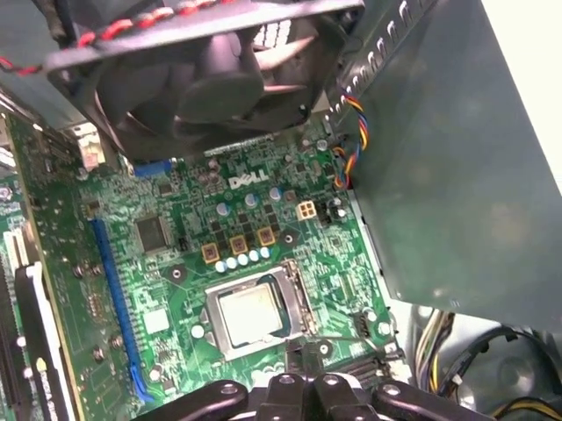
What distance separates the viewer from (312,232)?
9.30 inches

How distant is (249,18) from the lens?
0.311 ft

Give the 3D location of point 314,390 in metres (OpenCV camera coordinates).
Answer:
(0.011, 0.056, 0.109)

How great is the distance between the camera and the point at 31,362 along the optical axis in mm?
139

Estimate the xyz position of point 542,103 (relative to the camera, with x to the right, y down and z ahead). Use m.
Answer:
(0.081, -0.035, 0.106)

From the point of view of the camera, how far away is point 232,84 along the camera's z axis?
0.424 ft

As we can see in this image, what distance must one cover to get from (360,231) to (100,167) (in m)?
0.172

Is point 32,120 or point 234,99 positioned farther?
point 32,120

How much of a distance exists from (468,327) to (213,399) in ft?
0.729

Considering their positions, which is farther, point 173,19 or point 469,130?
point 469,130

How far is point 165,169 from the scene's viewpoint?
8.94 inches

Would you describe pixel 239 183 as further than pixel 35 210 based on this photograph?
Yes

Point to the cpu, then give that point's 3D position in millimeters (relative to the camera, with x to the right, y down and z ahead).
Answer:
(253, 315), at (-17, 63, 216)

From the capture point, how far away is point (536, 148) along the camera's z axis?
0.350ft

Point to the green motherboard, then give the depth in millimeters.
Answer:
(176, 263), 221 millimeters

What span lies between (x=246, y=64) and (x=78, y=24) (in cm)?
5.5

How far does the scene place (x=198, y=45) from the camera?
11.6 centimetres

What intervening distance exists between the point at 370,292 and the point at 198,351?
11.8 centimetres

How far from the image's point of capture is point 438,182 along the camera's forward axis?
15.9cm

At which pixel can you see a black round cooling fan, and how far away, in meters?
[211, 61], 0.122 meters
